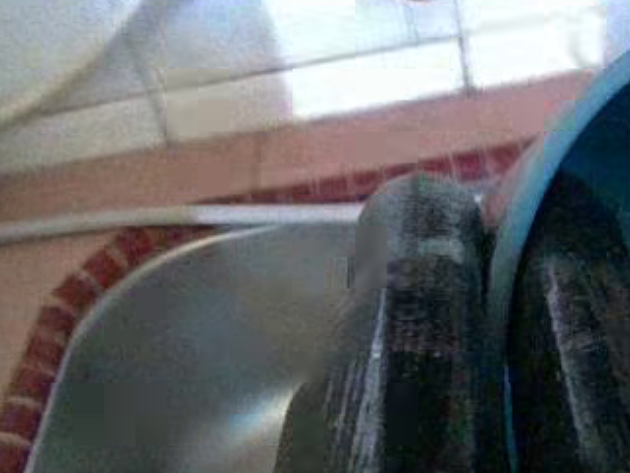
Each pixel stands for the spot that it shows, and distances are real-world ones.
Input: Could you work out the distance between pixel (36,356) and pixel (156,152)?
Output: About 15.2 centimetres.
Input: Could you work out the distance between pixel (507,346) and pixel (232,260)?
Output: About 37.5 centimetres.
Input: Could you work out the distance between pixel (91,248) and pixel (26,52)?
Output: About 11.6 centimetres.
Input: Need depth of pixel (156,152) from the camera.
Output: About 49.7 centimetres.
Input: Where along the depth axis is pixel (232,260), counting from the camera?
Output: About 43.6 centimetres.
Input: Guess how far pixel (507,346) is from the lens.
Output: About 6.5 centimetres.
